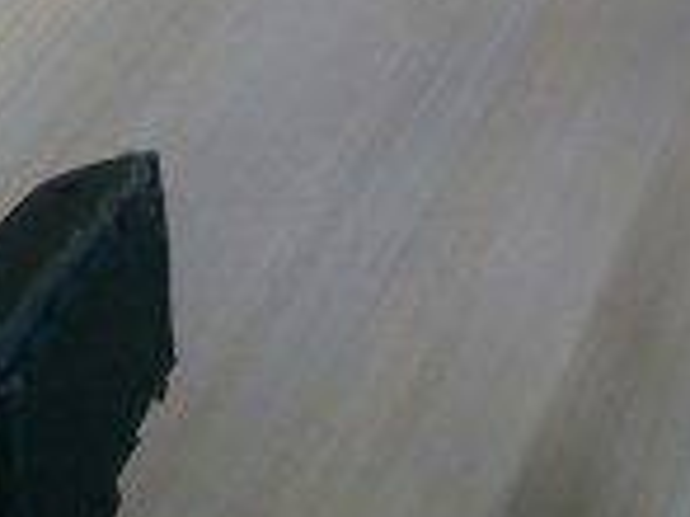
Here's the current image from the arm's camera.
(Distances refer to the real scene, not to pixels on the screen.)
Compute the norm of the vector from point column 251, row 105 to point column 269, row 425.
Answer: 56 millimetres.
Any idea how far point column 147, row 364 is from point column 377, row 68?
Answer: 94 millimetres.
What is the Euclidean distance between point column 664, row 453 and point column 556, row 195?
Answer: 44 millimetres.
What's the distance to point column 251, row 105 from the camera position?
Answer: 175 millimetres.
